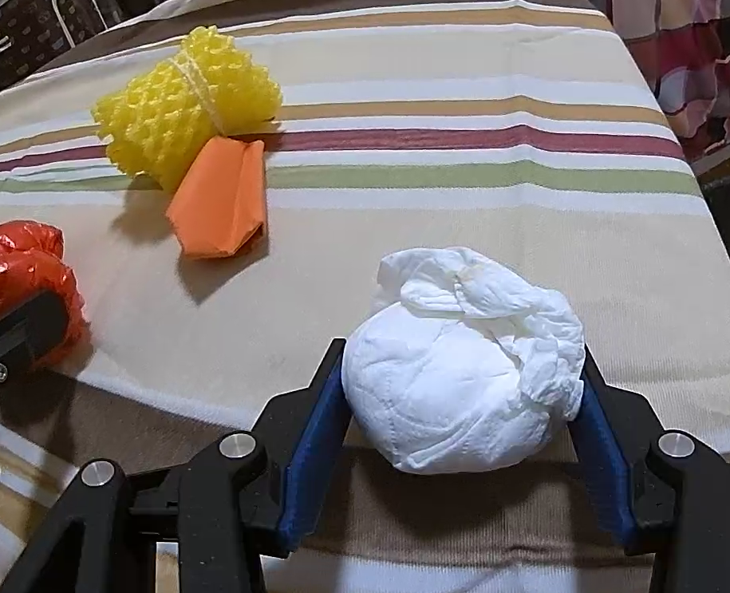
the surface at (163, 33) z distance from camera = 309 millimetres
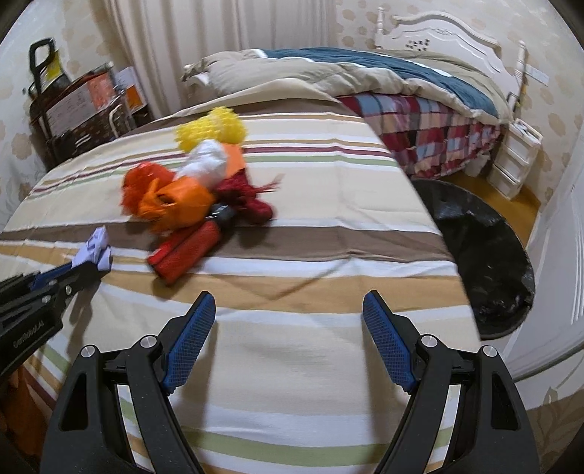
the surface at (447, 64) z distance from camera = 1090 millimetres
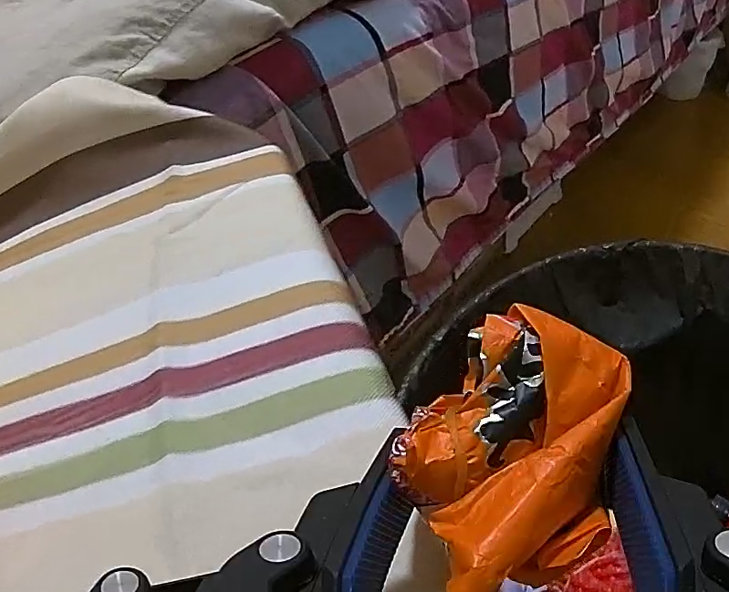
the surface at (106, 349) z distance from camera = 187 millimetres
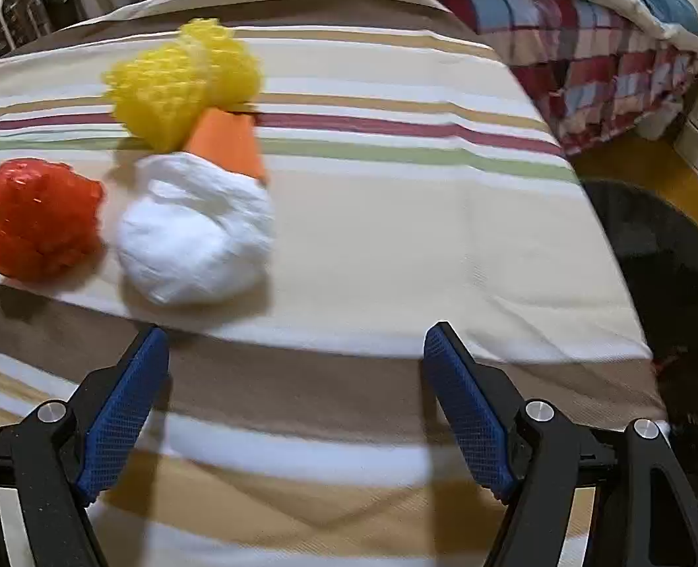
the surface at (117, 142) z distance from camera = 182 millimetres
